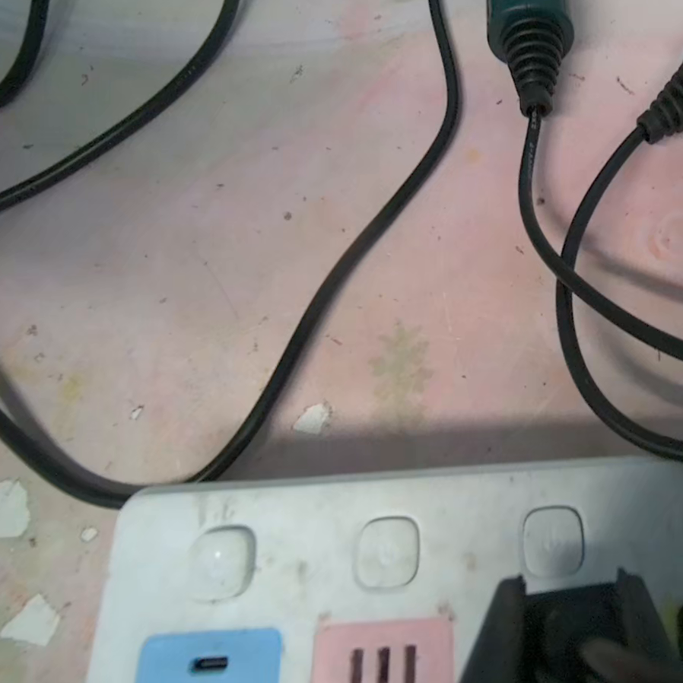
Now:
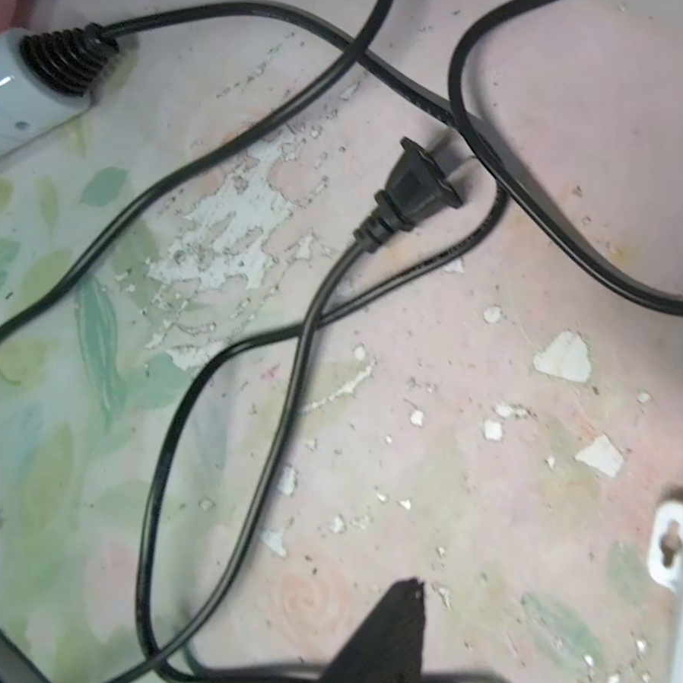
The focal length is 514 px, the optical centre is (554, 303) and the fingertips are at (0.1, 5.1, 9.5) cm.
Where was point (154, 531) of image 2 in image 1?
out of view
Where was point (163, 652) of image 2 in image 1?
out of view
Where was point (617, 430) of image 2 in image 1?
[55, 583]
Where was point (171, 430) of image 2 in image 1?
out of view
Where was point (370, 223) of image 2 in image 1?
out of view
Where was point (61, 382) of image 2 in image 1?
out of view
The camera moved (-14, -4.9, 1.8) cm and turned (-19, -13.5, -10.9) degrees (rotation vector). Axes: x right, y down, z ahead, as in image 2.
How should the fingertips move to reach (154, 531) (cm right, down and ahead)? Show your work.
In image 1: out of view, so can't triangulate
Depth ≈ 19.7 cm
Right of the camera ≈ -15.4 cm
Down from the camera ≈ 8.2 cm
From the fingertips = (right, down, depth) - fingertips = (-15.4, 8.2, 19.7) - (0.1, 5.1, 9.5) = (-15.5, 3.1, 10.2) cm
Would closing now pinch that exact spot? no
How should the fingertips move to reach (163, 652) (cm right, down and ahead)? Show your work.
In image 1: out of view, so can't triangulate
Depth ≈ 20.8 cm
Right of the camera ≈ -15.9 cm
Down from the camera ≈ 13.2 cm
From the fingertips = (right, down, depth) - fingertips = (-15.9, 13.2, 20.8) - (0.1, 5.1, 9.5) = (-16.0, 8.1, 11.3) cm
Would closing now pinch that exact spot? no
